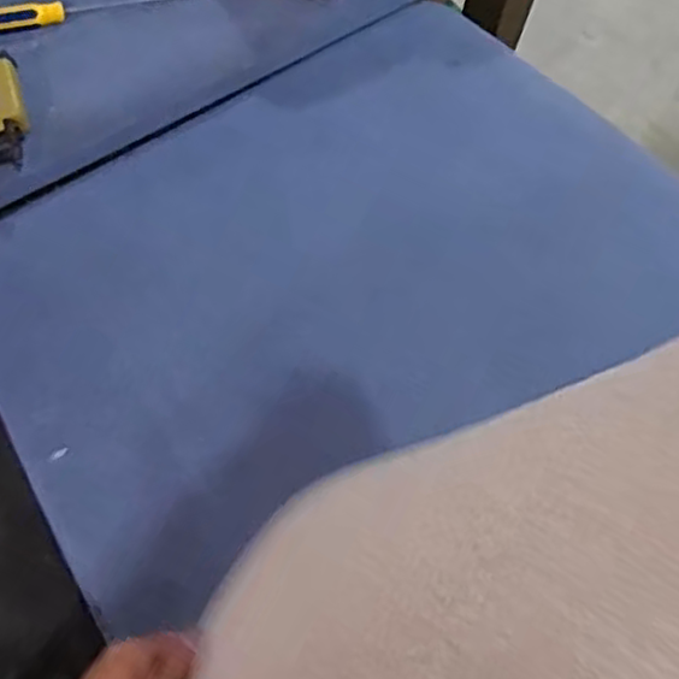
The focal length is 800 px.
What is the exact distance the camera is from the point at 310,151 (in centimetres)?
88.7

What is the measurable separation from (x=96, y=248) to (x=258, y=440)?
0.272 m

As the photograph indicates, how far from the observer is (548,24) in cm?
202.1

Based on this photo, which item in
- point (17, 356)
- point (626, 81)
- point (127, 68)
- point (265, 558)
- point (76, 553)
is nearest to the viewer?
point (265, 558)

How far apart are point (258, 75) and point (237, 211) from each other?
0.190 meters

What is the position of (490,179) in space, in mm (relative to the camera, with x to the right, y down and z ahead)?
(169, -184, 907)

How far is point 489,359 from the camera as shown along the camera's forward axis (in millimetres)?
815

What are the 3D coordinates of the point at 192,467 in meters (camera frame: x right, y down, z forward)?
(-0.140, 0.116, 0.757)

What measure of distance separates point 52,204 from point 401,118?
41.5 cm

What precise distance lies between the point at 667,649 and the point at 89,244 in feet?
2.361

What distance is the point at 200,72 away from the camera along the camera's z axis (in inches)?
35.53

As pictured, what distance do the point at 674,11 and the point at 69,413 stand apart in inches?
79.46

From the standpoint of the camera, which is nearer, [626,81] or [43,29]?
[43,29]

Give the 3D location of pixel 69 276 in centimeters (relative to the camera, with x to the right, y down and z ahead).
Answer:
(-28.9, -6.9, 82.3)

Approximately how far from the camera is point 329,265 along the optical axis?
0.847m

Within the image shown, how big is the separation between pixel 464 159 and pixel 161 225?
354mm

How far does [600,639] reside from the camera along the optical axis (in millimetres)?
255

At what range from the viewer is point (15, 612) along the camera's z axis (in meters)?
1.382

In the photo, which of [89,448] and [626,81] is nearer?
[89,448]

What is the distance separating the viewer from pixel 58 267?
0.827 meters

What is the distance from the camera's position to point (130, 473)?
0.748 m

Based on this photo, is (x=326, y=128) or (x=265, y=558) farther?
(x=326, y=128)

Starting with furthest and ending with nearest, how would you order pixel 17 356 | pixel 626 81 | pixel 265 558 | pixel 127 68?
1. pixel 626 81
2. pixel 127 68
3. pixel 17 356
4. pixel 265 558
